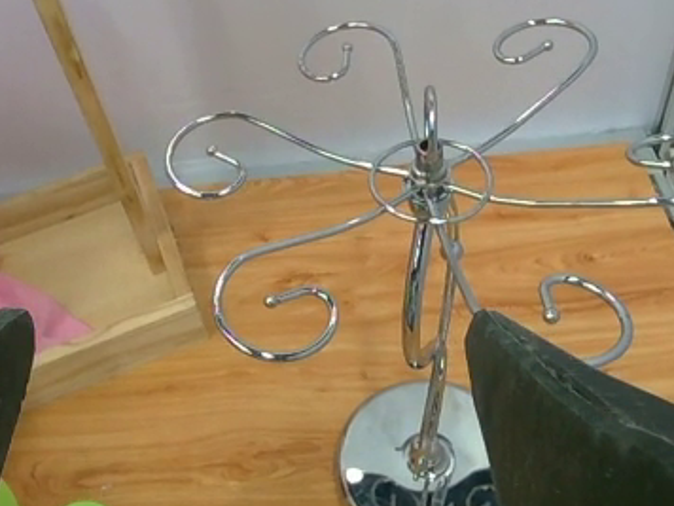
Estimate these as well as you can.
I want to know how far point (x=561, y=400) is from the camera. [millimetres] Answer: About 106 mm from the camera.
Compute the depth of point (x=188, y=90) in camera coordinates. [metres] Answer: Somewhere near 0.776 m.
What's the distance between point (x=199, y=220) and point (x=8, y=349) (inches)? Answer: It comes to 26.3 in.
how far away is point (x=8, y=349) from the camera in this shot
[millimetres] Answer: The depth is 134 mm.
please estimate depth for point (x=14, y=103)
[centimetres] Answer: The camera is 77.7 cm from point (x=14, y=103).
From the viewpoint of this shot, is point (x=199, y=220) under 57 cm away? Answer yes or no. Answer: no
